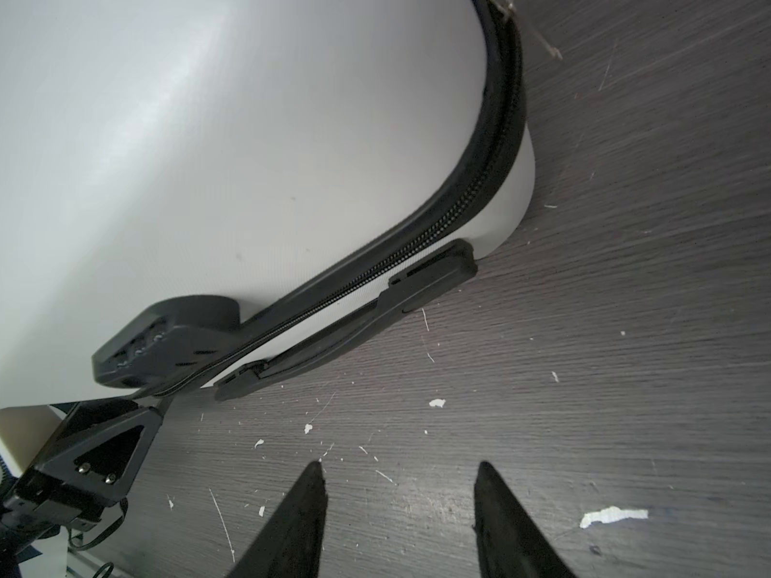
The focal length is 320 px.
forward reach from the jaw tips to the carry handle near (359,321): 9.1 centimeters.
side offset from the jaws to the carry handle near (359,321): Left: 2.2 centimeters.
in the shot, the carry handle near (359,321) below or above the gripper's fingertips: Above.
